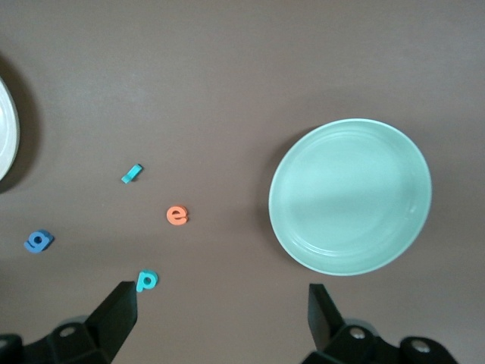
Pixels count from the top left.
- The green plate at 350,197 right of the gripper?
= yep
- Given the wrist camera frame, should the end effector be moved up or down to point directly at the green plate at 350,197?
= up
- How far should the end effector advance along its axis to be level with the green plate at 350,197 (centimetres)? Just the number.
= 21.4
